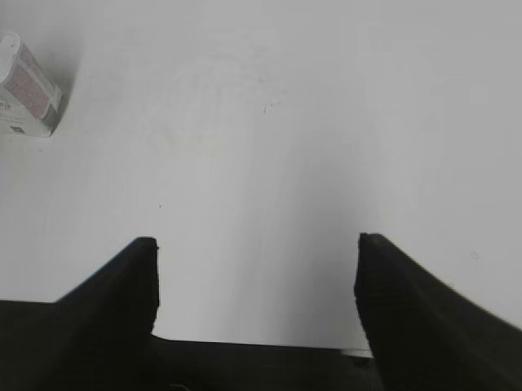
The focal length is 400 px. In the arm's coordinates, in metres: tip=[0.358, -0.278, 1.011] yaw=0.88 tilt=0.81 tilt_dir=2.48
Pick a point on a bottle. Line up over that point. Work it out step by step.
Bottle: at (26, 89)
Going straight down, the gripper lands at: (262, 315)
Gap right in the picture ≈ -0.205 m
Gap up in the picture ≈ 0.188 m
Picture right, in the arm's axes = (cos(yaw), sin(yaw)) = (cos(0.88), sin(0.88)) = (0.637, 0.771)
Picture up, in the arm's axes = (-sin(yaw), cos(yaw)) = (-0.771, 0.637)
Move = gap right · picture right + gap up · picture up = -0.205 · (0.637, 0.771) + 0.188 · (-0.771, 0.637) = (-0.276, -0.038) m
Target = tip + move = (0.358, -0.278) + (-0.276, -0.038) = (0.082, -0.316) m
Distance to move = √((-0.276)² + (-0.038)²) = 0.279 m
Already lined up (within 0.02 m)? 0.279 ≥ 0.02, so no
